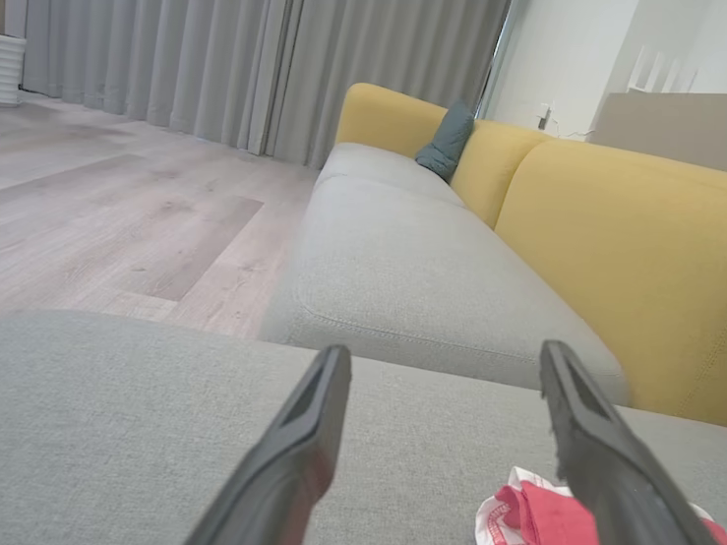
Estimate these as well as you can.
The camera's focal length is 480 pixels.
distance from camera to the dark teal pillow = 243 centimeters
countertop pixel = No countertop in view
camera range to the grey seat at (x=422, y=267) = 82 centimeters
pixel (x=570, y=180) depth estimate = 119 centimeters
yellow backrest (x, y) = (x=696, y=267)
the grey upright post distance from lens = Not found
